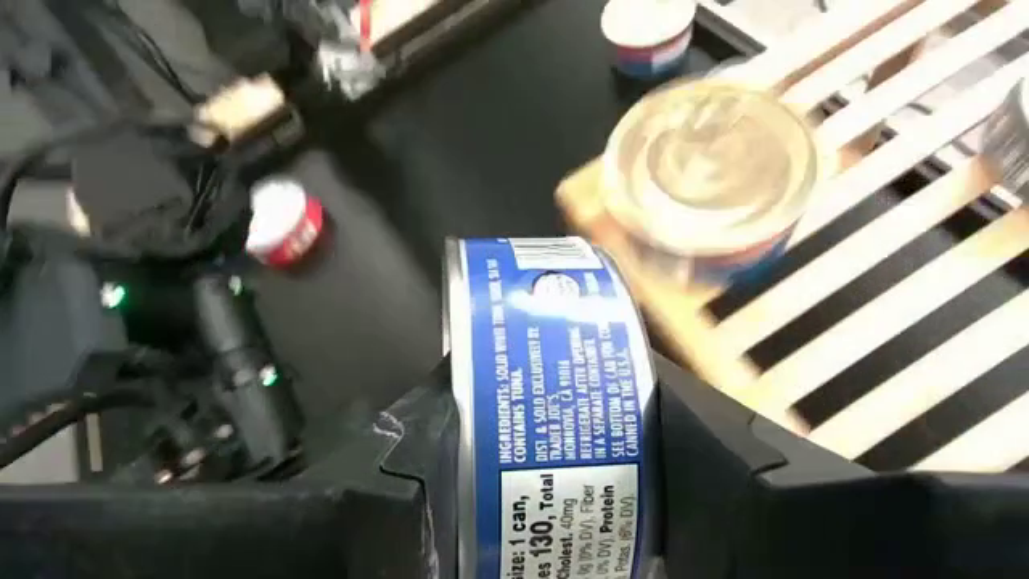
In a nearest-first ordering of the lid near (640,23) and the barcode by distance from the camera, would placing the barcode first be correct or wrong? correct
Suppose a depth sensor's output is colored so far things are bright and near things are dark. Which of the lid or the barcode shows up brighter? the lid
